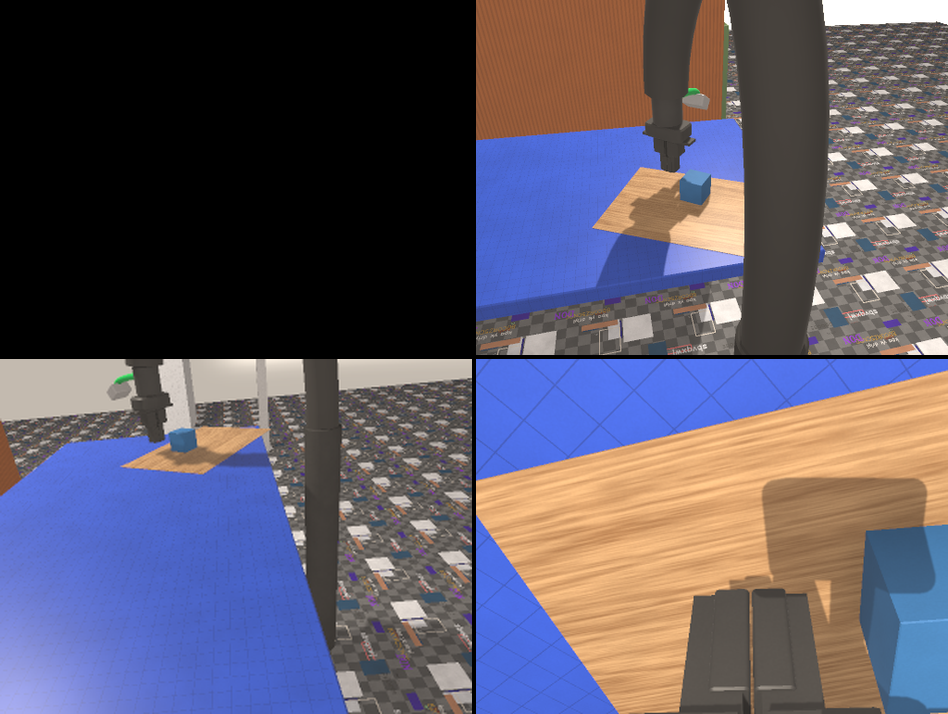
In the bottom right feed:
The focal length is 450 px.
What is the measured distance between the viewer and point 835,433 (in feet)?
0.44

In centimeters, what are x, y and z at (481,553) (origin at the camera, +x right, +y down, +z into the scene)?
(-8.2, 0.6, 17.2)

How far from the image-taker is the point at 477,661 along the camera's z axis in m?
0.21

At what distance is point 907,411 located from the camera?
13.0 cm

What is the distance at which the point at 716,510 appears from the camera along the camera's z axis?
0.506 ft

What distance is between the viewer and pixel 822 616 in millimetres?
181

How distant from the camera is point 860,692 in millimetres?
208

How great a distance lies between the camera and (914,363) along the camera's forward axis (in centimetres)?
12.2

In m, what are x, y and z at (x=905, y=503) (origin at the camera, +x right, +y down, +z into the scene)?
(0.066, -0.011, 0.148)

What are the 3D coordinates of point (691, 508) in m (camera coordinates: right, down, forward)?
(-0.006, -0.009, 0.154)

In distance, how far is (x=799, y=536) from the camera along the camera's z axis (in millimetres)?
158

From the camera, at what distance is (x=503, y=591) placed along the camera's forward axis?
0.18 metres
